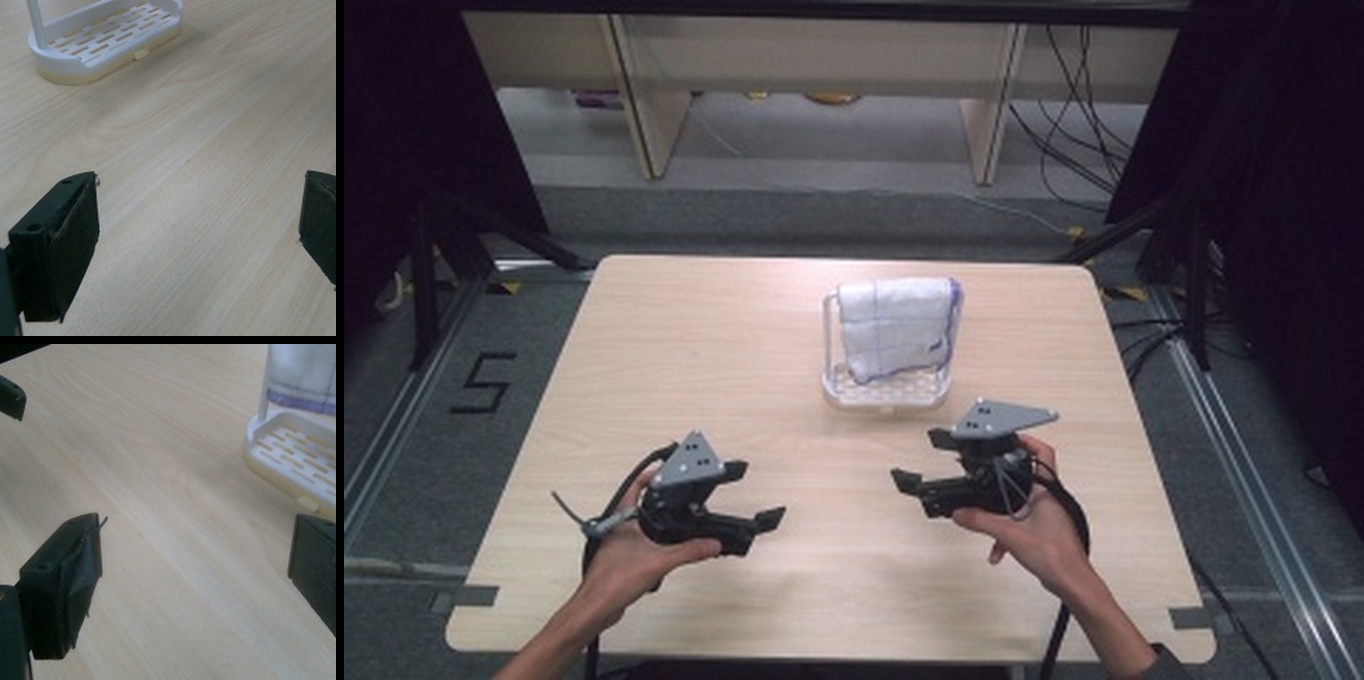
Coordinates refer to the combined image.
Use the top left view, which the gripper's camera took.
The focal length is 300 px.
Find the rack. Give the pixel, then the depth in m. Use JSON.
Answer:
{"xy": [107, 38], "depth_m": 0.283}

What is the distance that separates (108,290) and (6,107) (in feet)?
0.530

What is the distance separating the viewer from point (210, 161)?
21.8 cm

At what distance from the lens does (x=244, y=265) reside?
0.173 m

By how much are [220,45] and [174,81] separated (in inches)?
3.29

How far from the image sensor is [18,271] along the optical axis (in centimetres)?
6.5

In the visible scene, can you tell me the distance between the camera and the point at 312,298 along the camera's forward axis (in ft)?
0.538

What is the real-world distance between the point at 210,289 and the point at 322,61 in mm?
272

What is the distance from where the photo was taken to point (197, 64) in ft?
0.952

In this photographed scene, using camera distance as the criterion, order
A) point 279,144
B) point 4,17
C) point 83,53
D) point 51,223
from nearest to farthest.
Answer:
point 51,223 → point 279,144 → point 83,53 → point 4,17

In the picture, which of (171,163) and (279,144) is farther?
(279,144)

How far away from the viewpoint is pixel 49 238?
6.6 cm

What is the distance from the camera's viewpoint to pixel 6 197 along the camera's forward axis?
7.32 inches

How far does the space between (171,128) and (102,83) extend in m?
0.076

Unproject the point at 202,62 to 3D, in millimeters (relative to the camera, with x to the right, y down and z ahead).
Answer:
(33, -102, 293)

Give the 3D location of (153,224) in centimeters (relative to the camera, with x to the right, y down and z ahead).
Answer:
(-0.9, 3.4, 18.4)

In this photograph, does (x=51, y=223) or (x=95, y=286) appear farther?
(x=95, y=286)

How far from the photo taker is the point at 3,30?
298 millimetres
